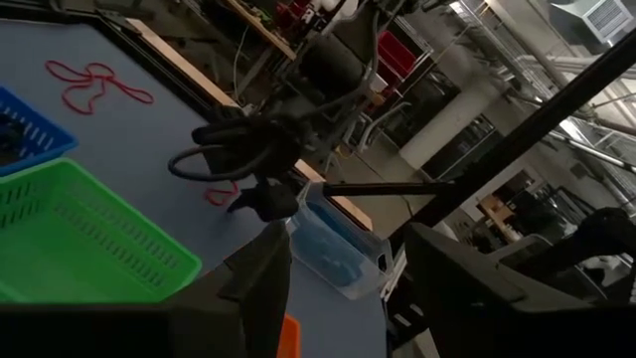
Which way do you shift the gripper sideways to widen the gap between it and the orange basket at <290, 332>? right
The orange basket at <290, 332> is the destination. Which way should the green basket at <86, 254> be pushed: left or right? right
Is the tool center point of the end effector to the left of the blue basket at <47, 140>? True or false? False
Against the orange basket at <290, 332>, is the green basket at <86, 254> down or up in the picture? up
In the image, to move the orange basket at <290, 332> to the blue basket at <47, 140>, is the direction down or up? up
